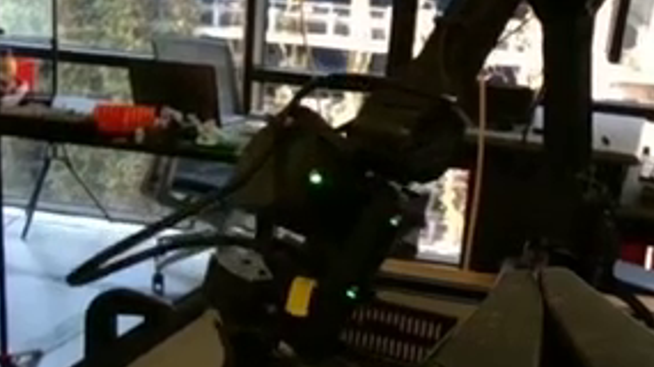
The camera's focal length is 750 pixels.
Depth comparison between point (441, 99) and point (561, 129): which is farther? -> point (561, 129)
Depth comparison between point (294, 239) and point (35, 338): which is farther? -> point (35, 338)
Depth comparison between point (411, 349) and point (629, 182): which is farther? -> point (629, 182)
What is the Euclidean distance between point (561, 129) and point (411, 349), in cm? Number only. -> 25.0
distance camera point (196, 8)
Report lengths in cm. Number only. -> 341.4
